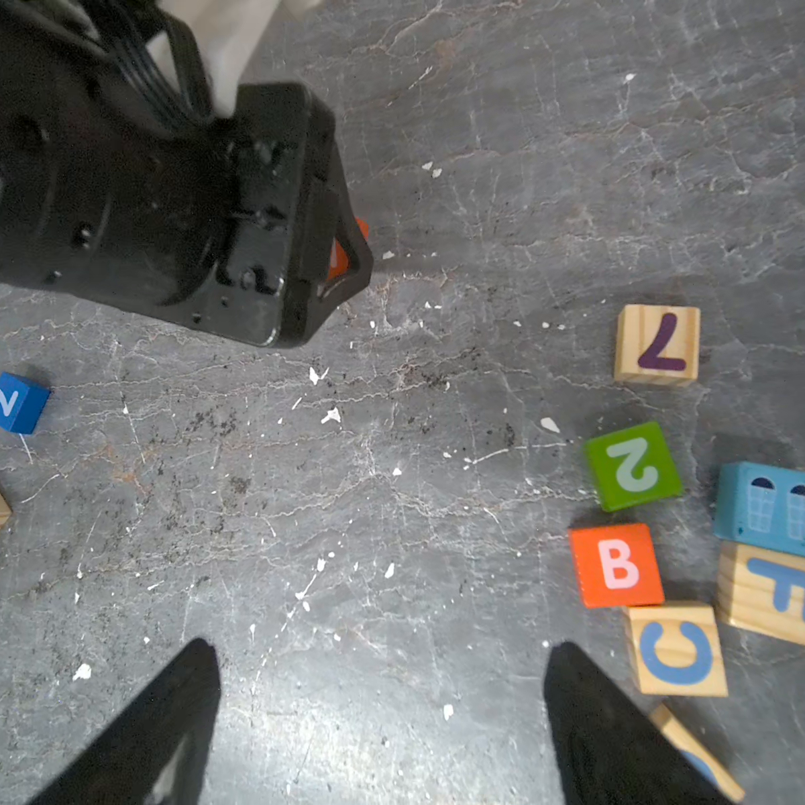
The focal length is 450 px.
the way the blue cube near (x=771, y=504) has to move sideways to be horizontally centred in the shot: left.
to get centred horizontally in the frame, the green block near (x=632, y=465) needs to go left.
